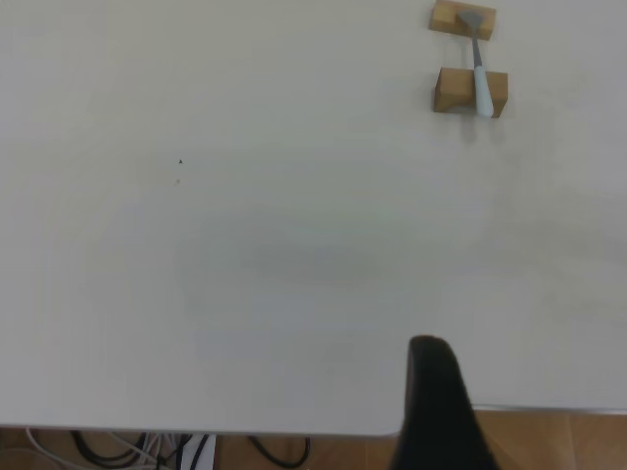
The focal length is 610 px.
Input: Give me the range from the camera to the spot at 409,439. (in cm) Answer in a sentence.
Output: It's 8.7 centimetres away.
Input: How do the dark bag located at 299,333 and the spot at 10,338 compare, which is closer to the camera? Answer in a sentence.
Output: I don't see any dark bag in this image.
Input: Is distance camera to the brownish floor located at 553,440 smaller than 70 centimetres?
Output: No.
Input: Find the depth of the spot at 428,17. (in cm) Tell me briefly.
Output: 63.7 centimetres, roughly.
